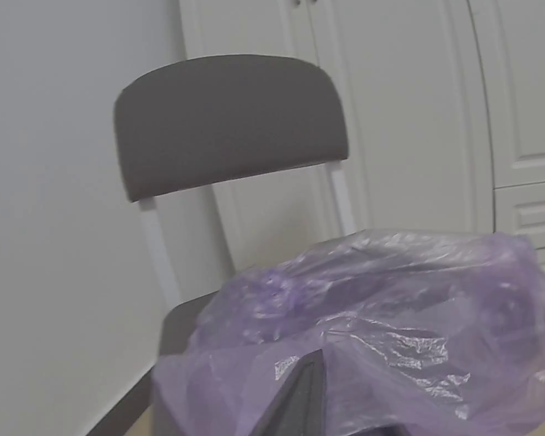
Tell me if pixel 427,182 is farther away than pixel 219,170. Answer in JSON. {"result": true}
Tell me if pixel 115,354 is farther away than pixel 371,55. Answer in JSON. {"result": true}
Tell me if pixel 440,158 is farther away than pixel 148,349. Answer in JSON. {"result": false}
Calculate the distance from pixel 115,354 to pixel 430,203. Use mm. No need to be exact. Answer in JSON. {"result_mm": 949}
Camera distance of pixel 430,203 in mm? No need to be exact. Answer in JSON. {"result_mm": 655}
